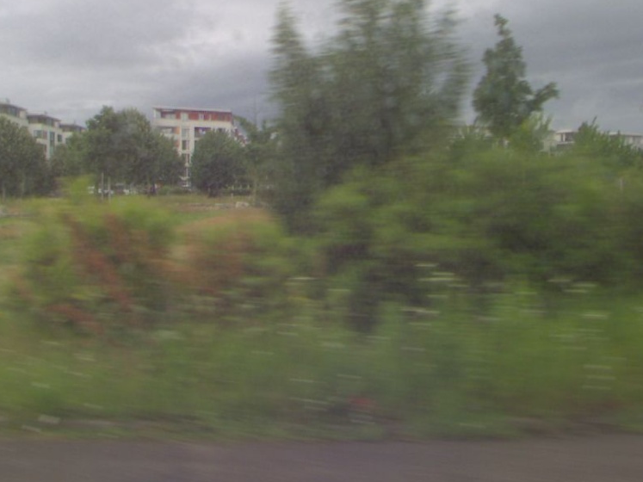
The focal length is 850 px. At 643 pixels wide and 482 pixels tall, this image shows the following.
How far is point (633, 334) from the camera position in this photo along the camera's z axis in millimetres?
6851

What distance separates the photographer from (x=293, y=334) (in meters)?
6.93

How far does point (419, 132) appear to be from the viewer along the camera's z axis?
930cm

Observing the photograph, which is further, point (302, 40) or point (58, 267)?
point (302, 40)

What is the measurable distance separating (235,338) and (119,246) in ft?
5.29

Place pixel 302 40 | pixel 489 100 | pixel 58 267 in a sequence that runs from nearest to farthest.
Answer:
pixel 58 267 < pixel 302 40 < pixel 489 100

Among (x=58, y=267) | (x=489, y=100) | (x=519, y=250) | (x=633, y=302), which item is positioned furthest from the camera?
(x=489, y=100)

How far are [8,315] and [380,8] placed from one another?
5.54 metres

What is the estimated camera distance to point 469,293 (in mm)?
7681

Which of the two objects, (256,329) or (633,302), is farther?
(633,302)

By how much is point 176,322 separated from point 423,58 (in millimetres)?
4283

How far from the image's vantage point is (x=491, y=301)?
7.27 metres

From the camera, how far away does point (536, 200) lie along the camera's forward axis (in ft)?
28.0

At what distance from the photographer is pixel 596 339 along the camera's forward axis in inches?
263

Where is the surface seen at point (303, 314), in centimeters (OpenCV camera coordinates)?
(-17, 61, 739)

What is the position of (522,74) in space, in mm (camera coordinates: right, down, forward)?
(6731, -5414, 28960)

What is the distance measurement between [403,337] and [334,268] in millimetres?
1941

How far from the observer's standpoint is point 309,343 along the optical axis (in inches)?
257

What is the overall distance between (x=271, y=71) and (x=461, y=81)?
238 centimetres

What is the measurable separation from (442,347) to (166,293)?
2.30 meters

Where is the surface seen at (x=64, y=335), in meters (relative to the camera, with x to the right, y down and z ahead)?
(-2.36, 0.83, 7.61)

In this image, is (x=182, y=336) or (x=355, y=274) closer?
(x=182, y=336)

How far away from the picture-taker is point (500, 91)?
27465 mm
